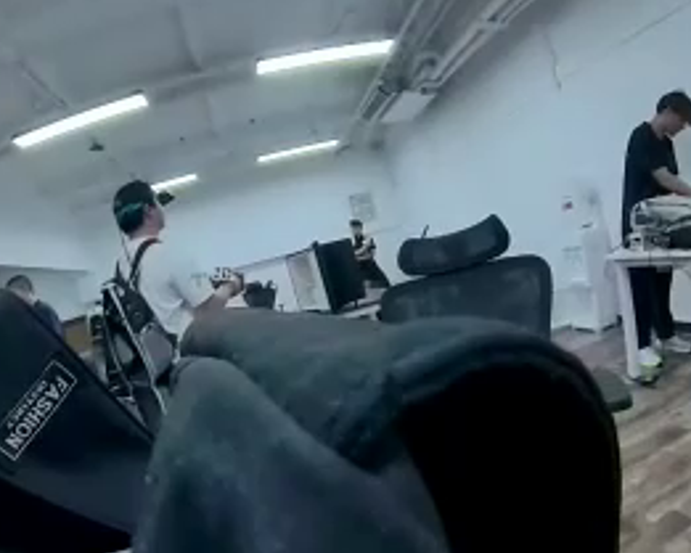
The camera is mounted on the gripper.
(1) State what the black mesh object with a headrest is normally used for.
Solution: Sitting on
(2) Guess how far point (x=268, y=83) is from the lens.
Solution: 475 centimetres
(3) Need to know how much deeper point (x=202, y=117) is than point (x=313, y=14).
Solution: 121 centimetres
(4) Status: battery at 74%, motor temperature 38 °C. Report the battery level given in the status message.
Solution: The battery is at 74%.
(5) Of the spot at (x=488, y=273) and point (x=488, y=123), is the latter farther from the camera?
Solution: Yes
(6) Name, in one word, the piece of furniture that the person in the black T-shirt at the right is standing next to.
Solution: Table
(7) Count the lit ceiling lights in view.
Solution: Four lights
